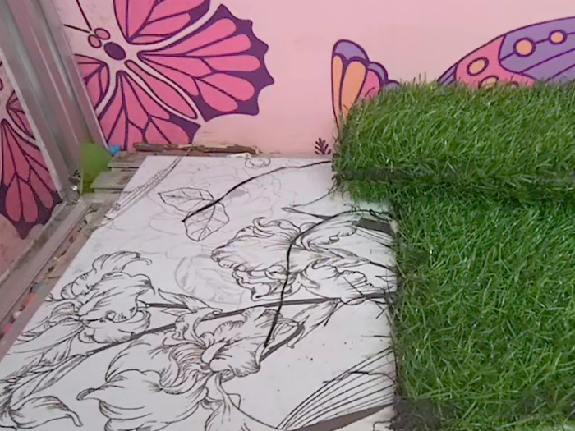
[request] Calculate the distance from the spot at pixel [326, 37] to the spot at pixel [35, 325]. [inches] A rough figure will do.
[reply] 10 inches
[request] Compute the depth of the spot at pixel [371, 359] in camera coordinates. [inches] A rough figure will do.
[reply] 11 inches
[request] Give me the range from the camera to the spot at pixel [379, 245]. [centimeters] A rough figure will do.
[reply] 35 centimeters
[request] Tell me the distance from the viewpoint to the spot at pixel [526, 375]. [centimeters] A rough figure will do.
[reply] 24 centimeters
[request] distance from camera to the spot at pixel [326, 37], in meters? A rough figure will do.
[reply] 0.44 meters
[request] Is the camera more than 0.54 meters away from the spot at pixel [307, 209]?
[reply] no
